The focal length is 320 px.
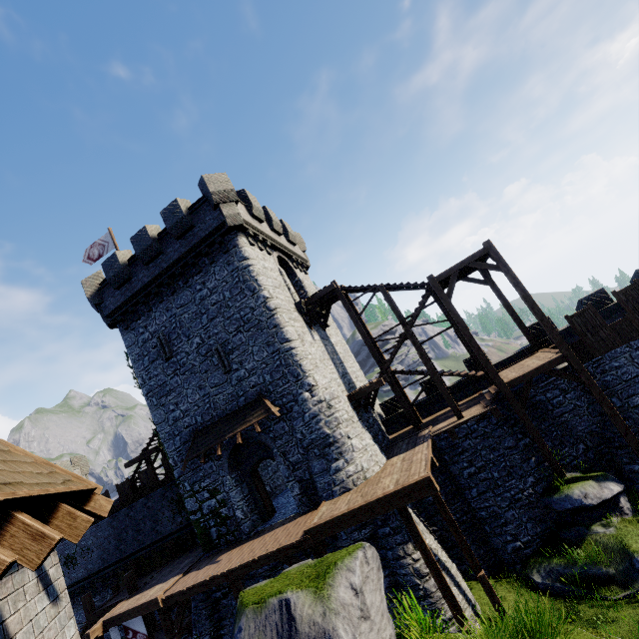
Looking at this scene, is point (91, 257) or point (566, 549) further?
point (91, 257)

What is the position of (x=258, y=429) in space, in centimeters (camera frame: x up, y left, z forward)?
(-512, 285, 1483)

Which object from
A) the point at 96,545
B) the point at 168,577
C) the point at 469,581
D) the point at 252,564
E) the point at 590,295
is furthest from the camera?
the point at 96,545

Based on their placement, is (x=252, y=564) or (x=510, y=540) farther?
(x=510, y=540)

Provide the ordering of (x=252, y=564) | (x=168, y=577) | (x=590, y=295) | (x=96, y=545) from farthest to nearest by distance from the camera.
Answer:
(x=96, y=545), (x=590, y=295), (x=168, y=577), (x=252, y=564)

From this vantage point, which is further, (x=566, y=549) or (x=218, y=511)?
(x=218, y=511)

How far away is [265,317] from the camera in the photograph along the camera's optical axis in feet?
52.9

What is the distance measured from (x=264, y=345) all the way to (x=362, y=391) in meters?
5.40

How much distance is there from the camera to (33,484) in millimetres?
4012

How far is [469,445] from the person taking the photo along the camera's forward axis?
48.5 feet

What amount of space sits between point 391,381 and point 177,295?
1313 cm

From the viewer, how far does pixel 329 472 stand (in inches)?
556

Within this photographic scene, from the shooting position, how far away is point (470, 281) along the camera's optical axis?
18.8m

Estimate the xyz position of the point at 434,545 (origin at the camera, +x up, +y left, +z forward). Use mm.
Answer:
(-8892, -4534, 12562)

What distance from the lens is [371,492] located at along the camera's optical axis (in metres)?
11.9

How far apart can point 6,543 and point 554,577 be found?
656 inches

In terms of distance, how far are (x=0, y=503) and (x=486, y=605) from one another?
15828 mm

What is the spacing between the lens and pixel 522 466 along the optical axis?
14023 millimetres

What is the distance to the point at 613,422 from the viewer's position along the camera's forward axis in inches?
516

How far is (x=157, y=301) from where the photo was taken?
61.0 ft

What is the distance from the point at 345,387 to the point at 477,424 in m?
6.91

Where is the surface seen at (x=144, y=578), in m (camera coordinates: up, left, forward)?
(-14.99, 10.14, 18.48)

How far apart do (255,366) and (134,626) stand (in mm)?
12592
